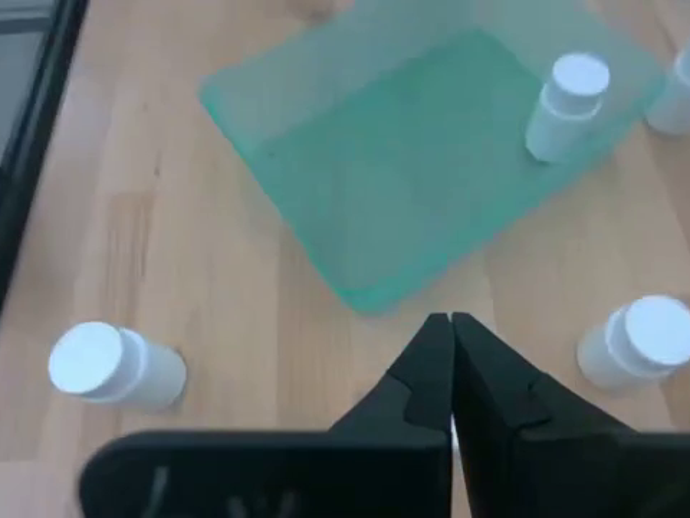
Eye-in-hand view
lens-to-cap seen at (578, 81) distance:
292 millimetres
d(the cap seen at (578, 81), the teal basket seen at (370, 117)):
157 millimetres
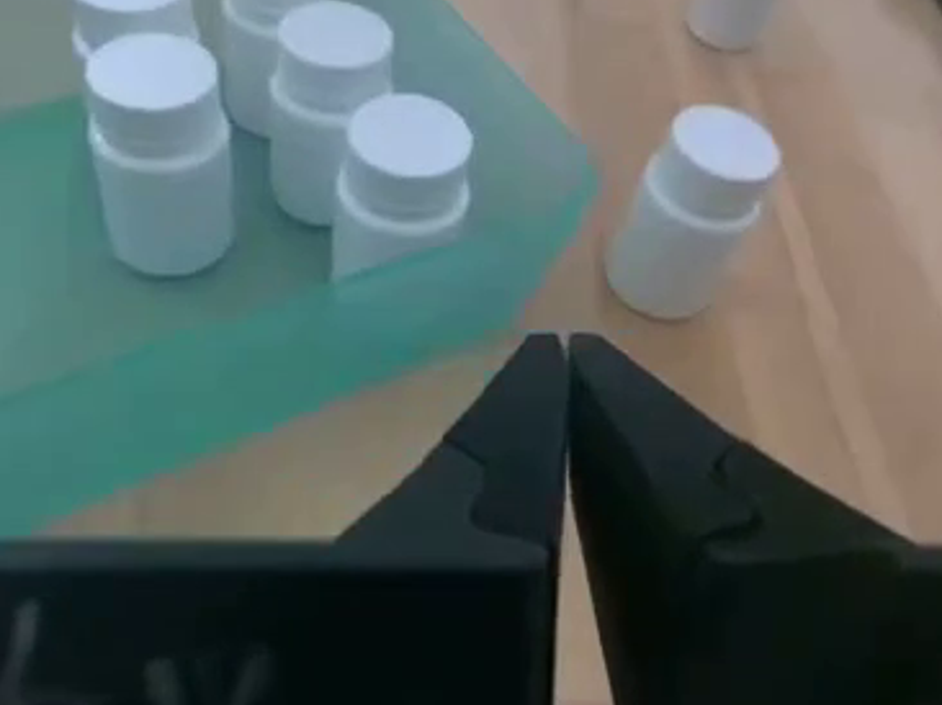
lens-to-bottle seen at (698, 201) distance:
266 millimetres
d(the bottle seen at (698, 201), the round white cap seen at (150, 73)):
168 millimetres
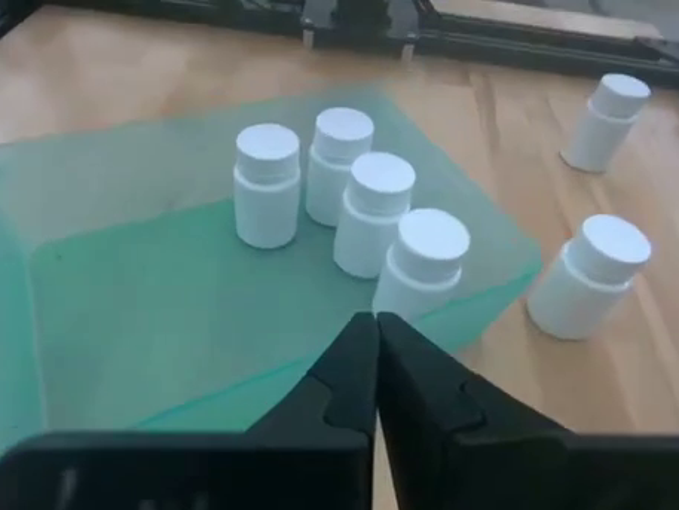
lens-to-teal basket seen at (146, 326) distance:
270 millimetres
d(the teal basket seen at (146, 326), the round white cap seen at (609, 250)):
250 millimetres
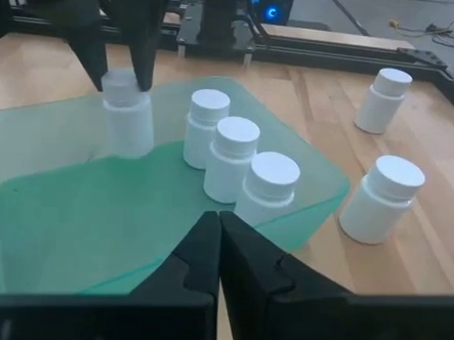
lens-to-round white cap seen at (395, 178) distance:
248 millimetres
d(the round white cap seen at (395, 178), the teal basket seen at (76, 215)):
253 millimetres
